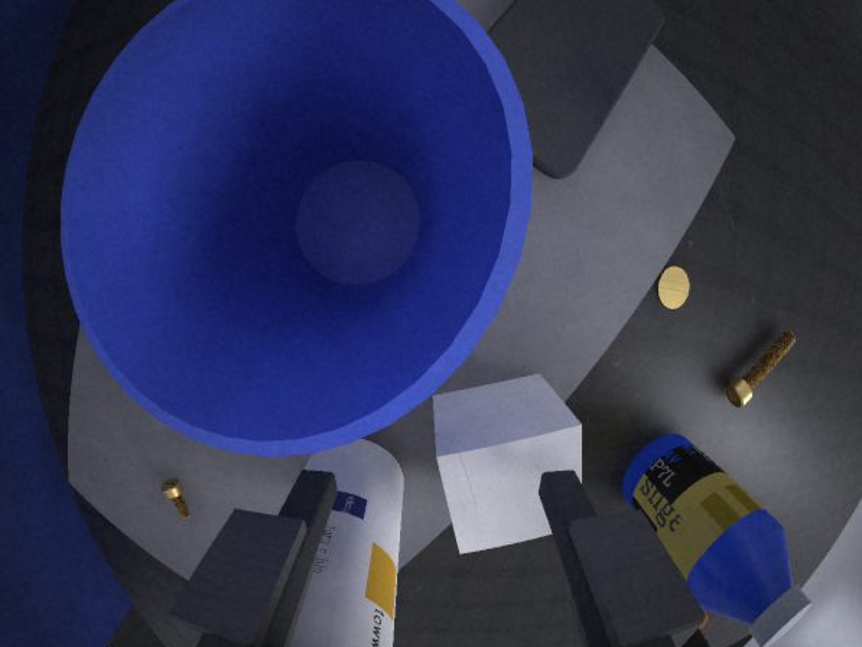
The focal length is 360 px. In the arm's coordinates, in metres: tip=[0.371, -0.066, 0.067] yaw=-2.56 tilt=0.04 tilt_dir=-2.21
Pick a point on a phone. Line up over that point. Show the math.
Phone: at (572, 67)
Where the gripper would land: (433, 411)
Offset right in the picture: about 0.067 m
Offset up in the picture: about 0.170 m
Picture right, in the arm's axes = (cos(yaw), sin(yaw)) = (cos(-2.56), sin(-2.56)) = (-0.836, -0.549)
Picture up, in the arm's axes = (-sin(yaw), cos(yaw)) = (0.549, -0.836)
Move = offset right * picture right + offset up * picture up = 0.067 * (-0.836, -0.549) + 0.170 * (0.549, -0.836) = (0.037, -0.179) m
New position = tip + move = (0.371, -0.066) + (0.037, -0.179) = (0.408, -0.245) m
Distance to move = sqrt(0.037^2 + (-0.179)^2) = 0.183 m
Lined up before the move (within 0.02 m)? 0.183 >= 0.02, so no
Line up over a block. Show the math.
Block: at (503, 458)
Where the gripper would land: (433, 411)
Offset right in the picture: about 0.024 m
Offset up in the picture: about 0.007 m (as if seen from straight overhead; perspective puts the point's pixel below the landing spot)
Picture right, in the arm's axes = (cos(yaw), sin(yaw)) = (cos(-2.56), sin(-2.56)) = (-0.836, -0.549)
Picture up, in the arm's axes = (-sin(yaw), cos(yaw)) = (0.549, -0.836)
Move = offset right * picture right + offset up * picture up = 0.024 * (-0.836, -0.549) + 0.007 * (0.549, -0.836) = (-0.016, -0.019) m
New position = tip + move = (0.371, -0.066) + (-0.016, -0.019) = (0.355, -0.085) m
Distance to move = sqrt((-0.016)^2 + (-0.019)^2) = 0.025 m
Lined up before the move (within 0.02 m)? 0.025 >= 0.02, so no
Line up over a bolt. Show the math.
Bolt: at (173, 491)
Where the gripper would land: (433, 411)
Offset right in the picture: about -0.168 m
Offset up in the picture: about -0.059 m
Picture right, in the arm's axes = (cos(yaw), sin(yaw)) = (cos(-2.56), sin(-2.56)) = (-0.836, -0.549)
Picture up, in the arm's axes = (-sin(yaw), cos(yaw)) = (0.549, -0.836)
Move = offset right * picture right + offset up * picture up = -0.168 * (-0.836, -0.549) + (-0.059) * (0.549, -0.836) = (0.108, 0.142) m
New position = tip + move = (0.371, -0.066) + (0.108, 0.142) = (0.479, 0.076) m
Distance to move = sqrt(0.108^2 + 0.142^2) = 0.178 m
Lined up before the move (within 0.02 m)? 0.178 >= 0.02, so no
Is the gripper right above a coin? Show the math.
Coin: at (673, 288)
Where the gripper would land: (433, 411)
Offset right in the picture: about 0.128 m
Offset up in the picture: about 0.064 m
Picture right, in the arm's axes = (cos(yaw), sin(yaw)) = (cos(-2.56), sin(-2.56)) = (-0.836, -0.549)
Picture up, in the arm's axes = (-sin(yaw), cos(yaw)) = (0.549, -0.836)
Move = offset right * picture right + offset up * picture up = 0.128 * (-0.836, -0.549) + 0.064 * (0.549, -0.836) = (-0.072, -0.124) m
New position = tip + move = (0.371, -0.066) + (-0.072, -0.124) = (0.299, -0.190) m
Distance to move = sqrt((-0.072)^2 + (-0.124)^2) = 0.143 m
Lined up (within 0.02 m)? 0.143 >= 0.02, so no
